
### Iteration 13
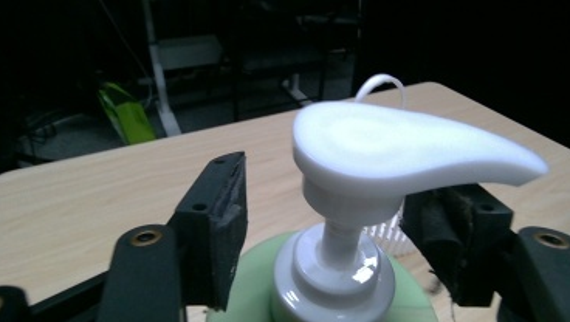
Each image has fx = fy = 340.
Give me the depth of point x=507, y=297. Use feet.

0.2 ft

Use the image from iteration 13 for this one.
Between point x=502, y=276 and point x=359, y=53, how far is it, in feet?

5.2 ft

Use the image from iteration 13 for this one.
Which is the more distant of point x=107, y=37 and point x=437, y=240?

point x=107, y=37


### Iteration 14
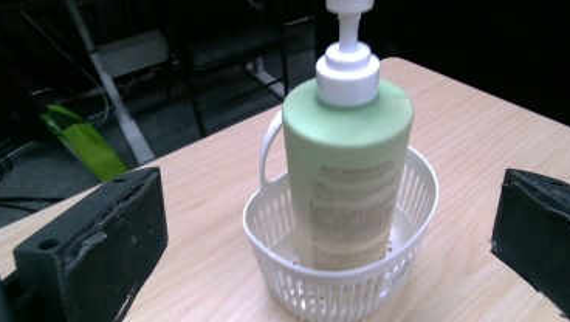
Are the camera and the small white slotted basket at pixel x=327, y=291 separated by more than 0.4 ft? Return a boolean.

true

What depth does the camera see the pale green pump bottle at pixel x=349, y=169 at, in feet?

0.6 ft

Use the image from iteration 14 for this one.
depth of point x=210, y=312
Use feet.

1.0 ft

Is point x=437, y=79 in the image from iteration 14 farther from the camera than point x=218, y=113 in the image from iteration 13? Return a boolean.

false

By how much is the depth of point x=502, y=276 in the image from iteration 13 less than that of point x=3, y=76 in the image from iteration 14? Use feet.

3.6 ft

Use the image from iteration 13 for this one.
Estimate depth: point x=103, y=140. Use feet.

5.3 ft

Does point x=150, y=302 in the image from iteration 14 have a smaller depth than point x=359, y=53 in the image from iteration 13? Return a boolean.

true

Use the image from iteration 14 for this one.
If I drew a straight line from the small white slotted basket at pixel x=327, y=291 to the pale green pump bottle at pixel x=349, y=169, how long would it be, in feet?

0.3 ft

